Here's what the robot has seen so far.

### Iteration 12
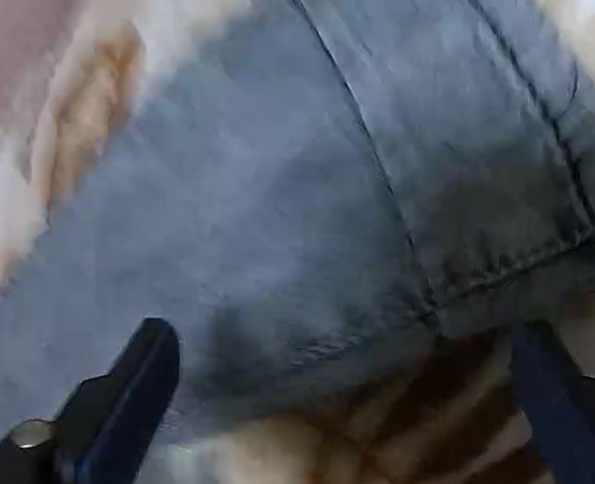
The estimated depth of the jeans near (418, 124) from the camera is 148 mm.

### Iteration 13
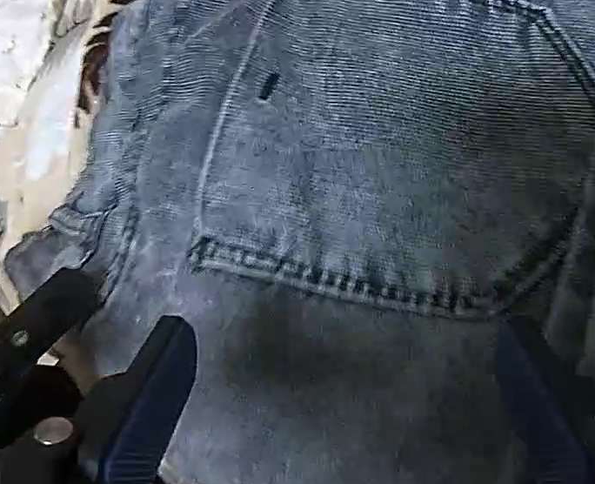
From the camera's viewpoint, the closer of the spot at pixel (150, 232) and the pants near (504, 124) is the pants near (504, 124).
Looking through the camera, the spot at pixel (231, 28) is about 177 mm away.
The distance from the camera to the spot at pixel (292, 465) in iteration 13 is 137 mm.
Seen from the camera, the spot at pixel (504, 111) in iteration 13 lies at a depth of 142 mm.
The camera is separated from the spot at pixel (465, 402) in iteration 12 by 130 mm.
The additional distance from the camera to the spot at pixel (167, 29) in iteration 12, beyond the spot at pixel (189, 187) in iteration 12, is 61 mm.
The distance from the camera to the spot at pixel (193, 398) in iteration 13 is 155 mm.
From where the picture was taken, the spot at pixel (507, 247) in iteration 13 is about 134 mm away.
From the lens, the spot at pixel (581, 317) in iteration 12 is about 116 mm away.
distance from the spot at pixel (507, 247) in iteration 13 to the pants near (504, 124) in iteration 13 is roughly 36 mm
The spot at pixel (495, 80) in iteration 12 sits 135 mm from the camera.
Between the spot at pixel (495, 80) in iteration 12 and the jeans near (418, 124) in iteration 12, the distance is 26 mm.
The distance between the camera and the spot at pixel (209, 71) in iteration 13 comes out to 171 mm.
